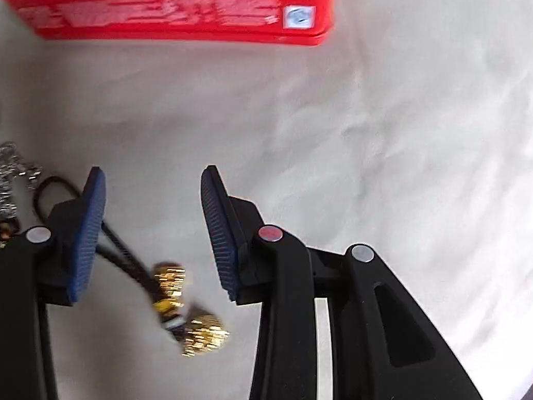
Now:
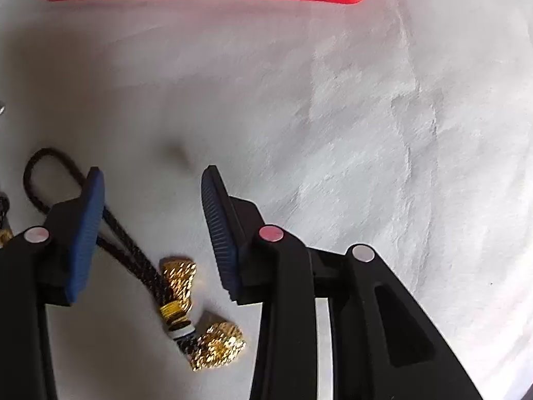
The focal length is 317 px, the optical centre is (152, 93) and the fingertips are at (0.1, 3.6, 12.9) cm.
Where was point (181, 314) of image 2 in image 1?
[172, 309]
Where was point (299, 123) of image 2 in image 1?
[264, 152]
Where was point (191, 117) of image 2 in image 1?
[174, 148]
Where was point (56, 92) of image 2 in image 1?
[56, 125]
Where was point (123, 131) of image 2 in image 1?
[117, 159]
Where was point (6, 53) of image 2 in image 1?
[5, 87]
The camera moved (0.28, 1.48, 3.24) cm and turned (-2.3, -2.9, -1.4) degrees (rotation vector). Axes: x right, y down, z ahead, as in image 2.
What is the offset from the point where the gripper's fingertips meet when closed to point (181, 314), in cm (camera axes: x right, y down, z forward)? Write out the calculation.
Same point in image 1: (172, 309)
Lens distortion: too large to triangulate
Depth by eye ~ 11.2 cm
Right of the camera ~ 1.2 cm
Down from the camera ~ 9.5 cm
Offset = (right, down, depth) - fingertips = (1.2, 9.5, 11.2) - (0.1, 3.6, 12.9) = (1.1, 5.9, -1.7) cm
Between the fingers? no
